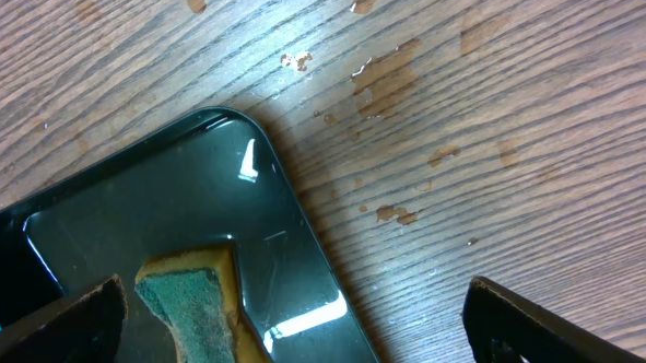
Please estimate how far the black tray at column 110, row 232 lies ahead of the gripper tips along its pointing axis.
0.112m

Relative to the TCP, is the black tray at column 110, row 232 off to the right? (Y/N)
N

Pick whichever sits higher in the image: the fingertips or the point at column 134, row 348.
the fingertips

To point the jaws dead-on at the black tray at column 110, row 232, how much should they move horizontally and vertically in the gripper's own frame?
0.115m to the left, 0.060m down

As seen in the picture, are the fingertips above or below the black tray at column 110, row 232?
below

